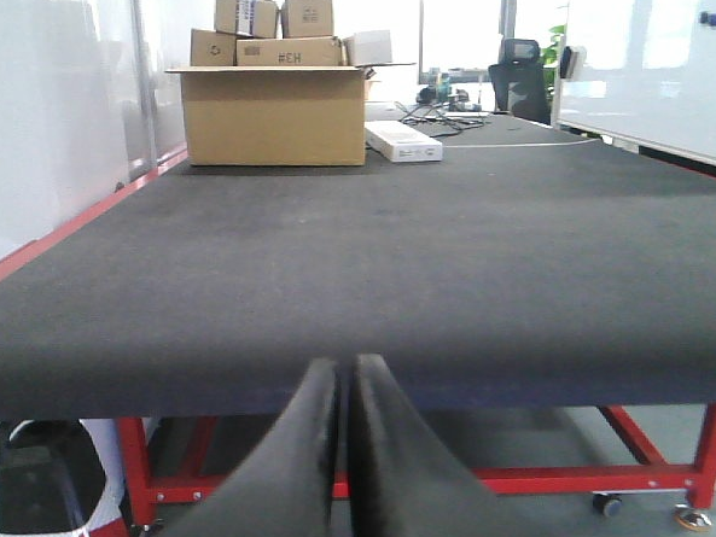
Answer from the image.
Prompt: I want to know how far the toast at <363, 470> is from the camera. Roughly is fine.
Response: Not in the image.

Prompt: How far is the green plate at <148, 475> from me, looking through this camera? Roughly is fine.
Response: Not in this picture.

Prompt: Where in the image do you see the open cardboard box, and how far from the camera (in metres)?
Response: <273, 118>, 1.5 m

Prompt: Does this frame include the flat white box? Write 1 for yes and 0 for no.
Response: 1

